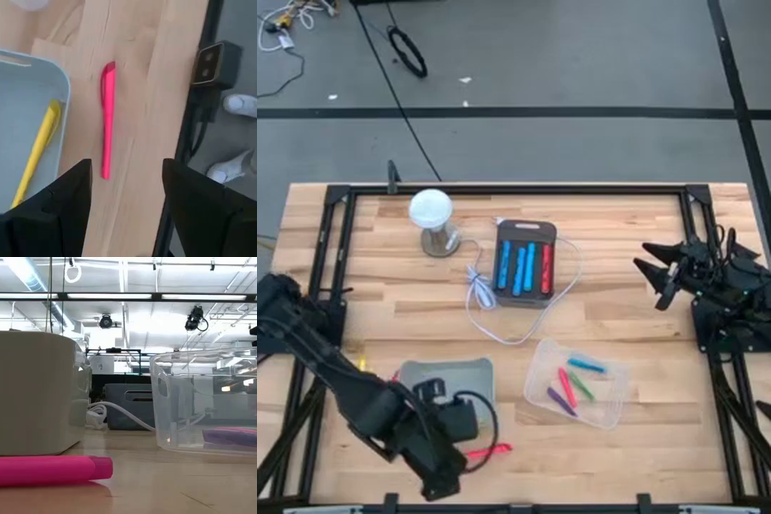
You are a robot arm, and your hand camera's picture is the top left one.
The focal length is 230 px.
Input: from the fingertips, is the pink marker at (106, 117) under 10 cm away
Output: No
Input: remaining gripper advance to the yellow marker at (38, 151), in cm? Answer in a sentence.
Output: Ignoring sideways offset, the yellow marker at (38, 151) is ahead of the fingertips along the gripper's pointing direction by 13.8 cm.
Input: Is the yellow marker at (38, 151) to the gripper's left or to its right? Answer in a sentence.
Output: In the photo, the yellow marker at (38, 151) is found to the left of the gripper.
